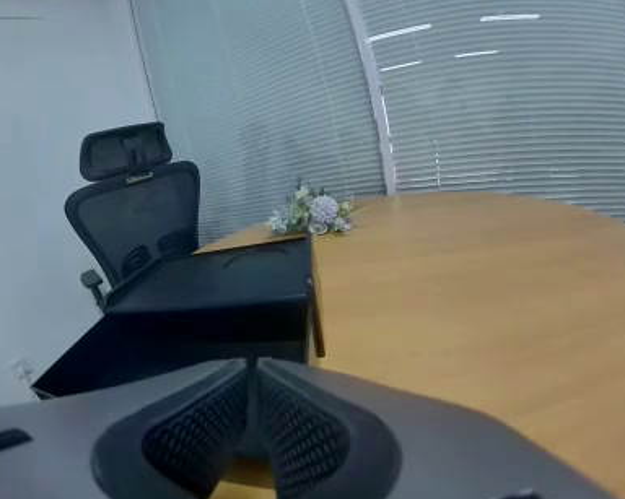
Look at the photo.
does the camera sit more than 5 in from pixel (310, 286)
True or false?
True.
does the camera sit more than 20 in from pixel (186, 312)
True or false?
False.
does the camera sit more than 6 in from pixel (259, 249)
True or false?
True.
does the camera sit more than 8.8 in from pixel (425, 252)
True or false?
True.
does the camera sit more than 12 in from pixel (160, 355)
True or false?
False.
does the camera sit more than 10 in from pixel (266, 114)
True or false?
True.
